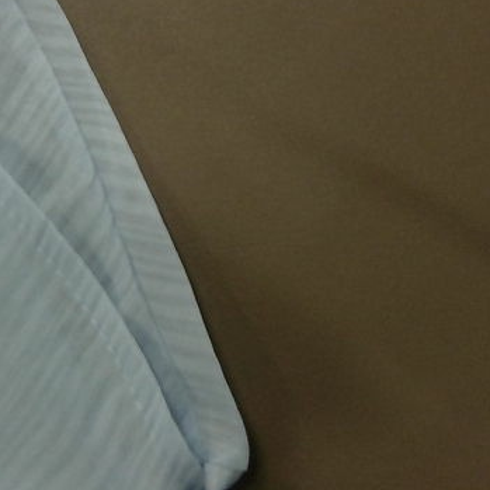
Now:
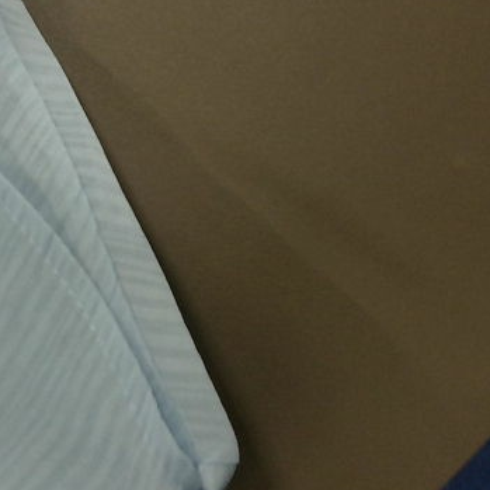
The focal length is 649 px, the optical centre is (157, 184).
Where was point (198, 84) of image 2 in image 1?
[236, 48]
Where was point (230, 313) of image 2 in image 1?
[275, 323]
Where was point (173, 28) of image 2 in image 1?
out of view
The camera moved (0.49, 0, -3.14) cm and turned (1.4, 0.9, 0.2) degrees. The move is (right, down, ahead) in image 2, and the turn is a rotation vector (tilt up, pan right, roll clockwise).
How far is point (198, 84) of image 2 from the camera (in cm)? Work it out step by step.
Match in image 1: (236, 48)
Lens distortion: small
With the camera's turn undone = (236, 48) rotated by (-1.4, -0.9, -0.2) degrees = (225, 64)
Shift in x = 225 - 198 = 27 px
Pixels from centre = 225 - 157 = 68 px
Depth = (focal length * move right - pixels from centre * move ahead) / shift = (649 * 0.49 - 68 * (-3.14)) / 27 = (318.01 - (-213.52)) / 27 = 531.53 / 27 = 19.7 cm
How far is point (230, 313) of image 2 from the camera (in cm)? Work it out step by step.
Match in image 1: (275, 323)
Lens distortion: small
With the camera's turn undone = (275, 323) rotated by (-1.4, -0.9, -0.2) degrees = (266, 339)
Shift in x = 266 - 230 = 36 px
Pixels from centre = 266 - 157 = 109 px
Depth = (focal length * move right - pixels from centre * move ahead) / shift = (649 * 0.49 - 109 * (-3.14)) / 36 = (318.01 - (-342.26)) / 36 = 660.27 / 36 = 18.3 cm
